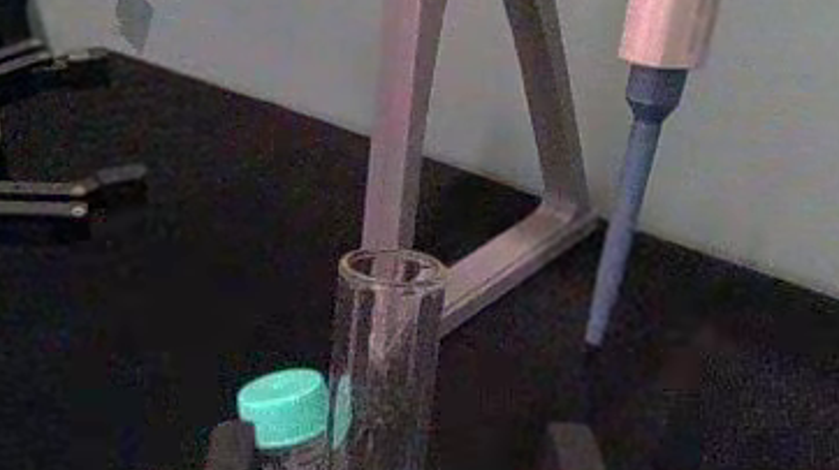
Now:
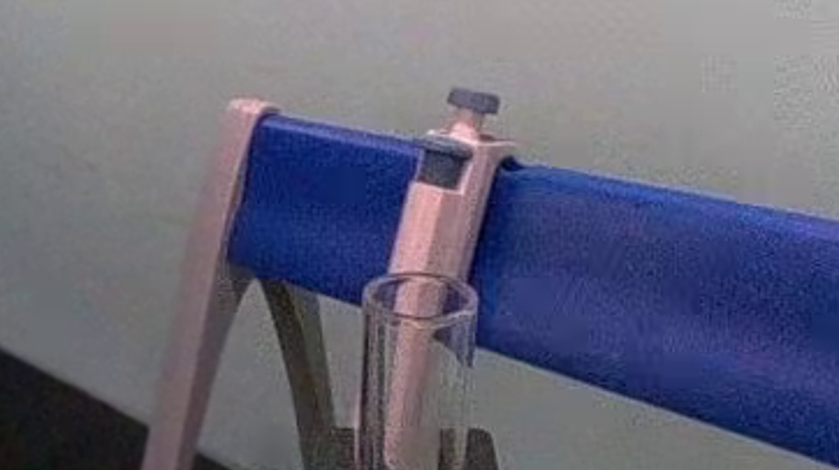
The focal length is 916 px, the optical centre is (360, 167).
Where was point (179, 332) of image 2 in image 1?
out of view
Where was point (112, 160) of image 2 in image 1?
out of view
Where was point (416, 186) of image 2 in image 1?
out of view
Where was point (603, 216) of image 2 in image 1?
out of view
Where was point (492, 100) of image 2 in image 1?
out of view
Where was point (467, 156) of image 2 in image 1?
out of view
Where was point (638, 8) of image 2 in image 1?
out of view
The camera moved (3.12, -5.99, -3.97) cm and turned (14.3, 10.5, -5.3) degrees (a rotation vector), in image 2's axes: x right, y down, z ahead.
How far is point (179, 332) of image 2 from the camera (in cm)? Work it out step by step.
In image 1: out of view, so can't triangulate
Depth by eye: about 41.3 cm
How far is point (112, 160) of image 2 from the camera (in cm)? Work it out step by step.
In image 1: out of view, so can't triangulate
Depth by eye: about 66.3 cm
